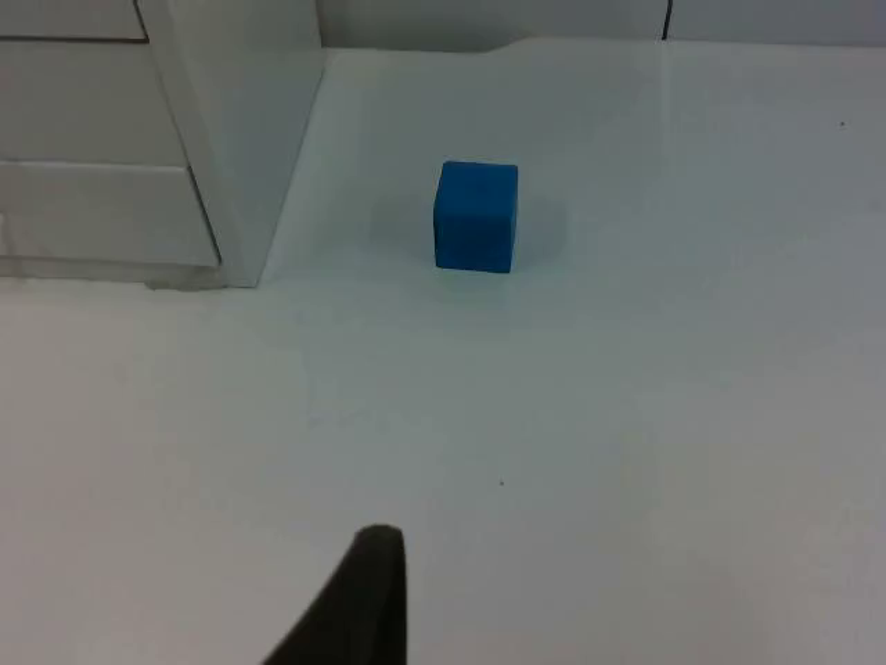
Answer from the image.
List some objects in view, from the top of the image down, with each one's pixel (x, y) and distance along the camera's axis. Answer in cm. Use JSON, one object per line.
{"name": "white drawer cabinet", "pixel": [61, 101], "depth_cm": 44.2}
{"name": "blue cube", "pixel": [475, 204], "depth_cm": 50.7}
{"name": "white drawer cabinet", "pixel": [49, 211], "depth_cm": 49.9}

